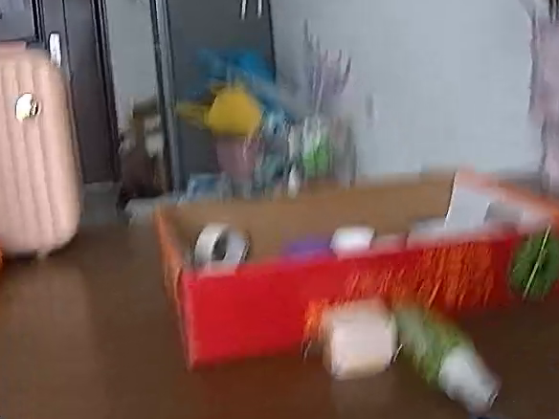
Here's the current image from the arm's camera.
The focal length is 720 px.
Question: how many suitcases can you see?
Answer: just one

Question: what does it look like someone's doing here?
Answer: probably sorting small items with a box

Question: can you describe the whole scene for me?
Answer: a shallow red cardboard box sits on a brown surface with a tape roll and some other small things inside, and a pale squat item and a green bottle with a white end are just in front of it. behind it there's a pink suitcase on the left, a dark door, and a colourful pile of stuff by a pale wall. the picture is pretty blurry.

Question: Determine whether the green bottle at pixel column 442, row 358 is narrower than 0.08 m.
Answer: Yes

